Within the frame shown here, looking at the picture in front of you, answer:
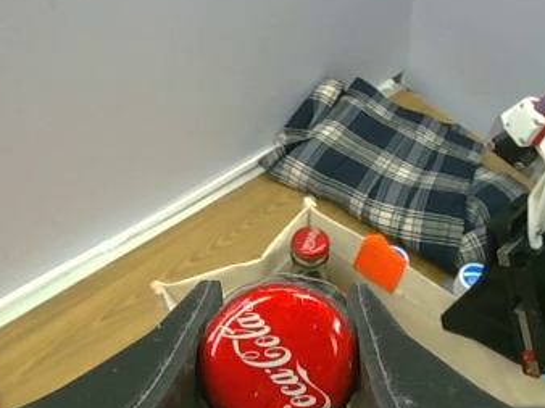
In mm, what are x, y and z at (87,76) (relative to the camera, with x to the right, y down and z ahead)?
(-189, -131, 665)

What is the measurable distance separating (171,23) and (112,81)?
9.0 cm

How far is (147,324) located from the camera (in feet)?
2.40

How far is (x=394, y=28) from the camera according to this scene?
971 millimetres

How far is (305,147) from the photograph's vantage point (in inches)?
34.17

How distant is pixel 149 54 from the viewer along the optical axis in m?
0.70

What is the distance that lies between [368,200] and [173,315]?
0.70m

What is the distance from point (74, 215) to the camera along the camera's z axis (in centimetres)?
76.2

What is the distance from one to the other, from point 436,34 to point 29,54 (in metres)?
0.62

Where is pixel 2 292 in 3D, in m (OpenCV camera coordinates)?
(-0.316, 0.104, 0.758)

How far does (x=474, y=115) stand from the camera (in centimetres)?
99.0

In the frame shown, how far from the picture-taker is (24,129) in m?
0.65

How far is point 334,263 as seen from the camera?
503 millimetres

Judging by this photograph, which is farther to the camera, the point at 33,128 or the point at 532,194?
the point at 33,128

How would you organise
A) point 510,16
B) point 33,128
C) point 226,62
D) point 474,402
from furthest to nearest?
point 510,16 → point 226,62 → point 33,128 → point 474,402

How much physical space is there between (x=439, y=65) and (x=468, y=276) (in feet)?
1.86

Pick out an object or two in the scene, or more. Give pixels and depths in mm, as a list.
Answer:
- red cap (278, 362): 95 mm

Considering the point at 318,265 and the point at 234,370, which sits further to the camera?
the point at 318,265
